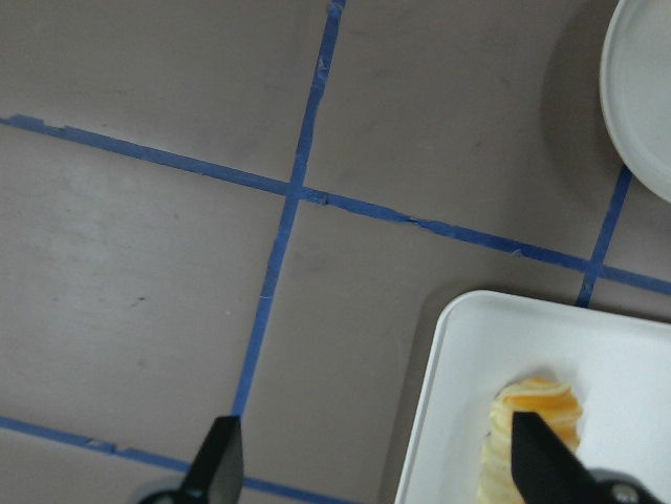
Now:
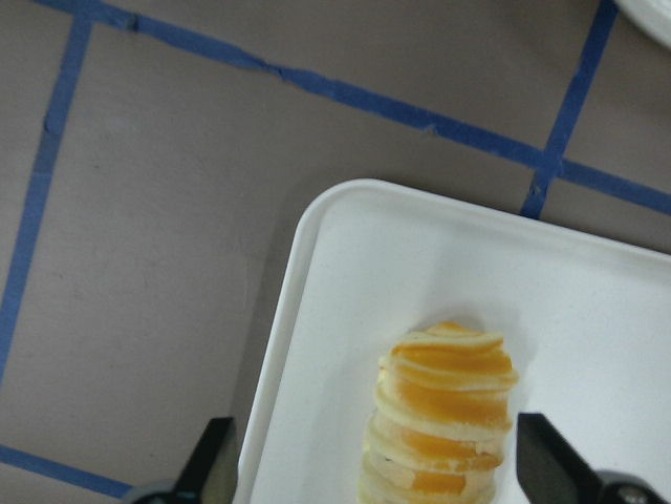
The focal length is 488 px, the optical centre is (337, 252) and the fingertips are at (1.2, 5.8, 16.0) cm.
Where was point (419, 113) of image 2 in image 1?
[510, 243]
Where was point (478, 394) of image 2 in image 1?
[560, 423]
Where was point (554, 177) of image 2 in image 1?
[597, 277]
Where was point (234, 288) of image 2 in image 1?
[392, 361]
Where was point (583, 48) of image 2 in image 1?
[612, 195]
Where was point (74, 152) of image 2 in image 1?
[288, 281]
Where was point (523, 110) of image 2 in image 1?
[576, 236]
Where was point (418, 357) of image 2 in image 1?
[522, 403]
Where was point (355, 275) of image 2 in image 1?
[473, 349]
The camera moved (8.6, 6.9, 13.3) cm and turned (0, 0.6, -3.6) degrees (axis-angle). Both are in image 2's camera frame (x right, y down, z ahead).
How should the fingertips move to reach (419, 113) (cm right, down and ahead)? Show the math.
Match in image 1: (510, 243)
Lens distortion: small
Without the rotation = (510, 243) rotated by (0, -0.6, 3.6) degrees = (504, 254)
Shift in y = 254 - 113 = 141 px
Pixels from centre = 254 - 252 = 2 px
Depth = (focal length * move down - pixels from centre * move ahead) / shift = (488 * 6.9 - 2 * 13.3) / 141 = (3367.2 - 26.6) / 141 = 3340.6 / 141 = 23.7 cm
Right of the camera = (x - centre x) * depth / focal length = (419 - 337) * 23.7 / 488 = 4.0 cm
Down from the camera = (y - centre y) * depth / focal length = (113 - 252) * 23.7 / 488 = -6.8 cm
Offset = (right, down, depth) - fingertips = (4.0, -6.8, 23.7) - (1.2, 5.8, 16.0) = (2.8, -12.6, 7.7) cm
Between the fingers? no
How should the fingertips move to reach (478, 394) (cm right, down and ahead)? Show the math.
Match in image 1: (560, 423)
Lens distortion: small
Without the rotation = (560, 423) rotated by (0, -0.6, 3.6) degrees = (543, 436)
Shift in x = 543 - 478 = 65 px
Pixels from centre = 543 - 337 = 206 px
Depth = (focal length * move right - pixels from centre * move ahead) / shift = (488 * 8.6 - 206 * 13.3) / 65 = (4196.8 - 2739.8) / 65 = 1457 / 65 = 22.4 cm
Right of the camera = (x - centre x) * depth / focal length = (478 - 337) * 22.4 / 488 = 6.5 cm
Down from the camera = (y - centre y) * depth / focal length = (394 - 252) * 22.4 / 488 = 6.5 cm
Offset = (right, down, depth) - fingertips = (6.5, 6.5, 22.4) - (1.2, 5.8, 16.0) = (5.3, 0.7, 6.4) cm
Between the fingers? no
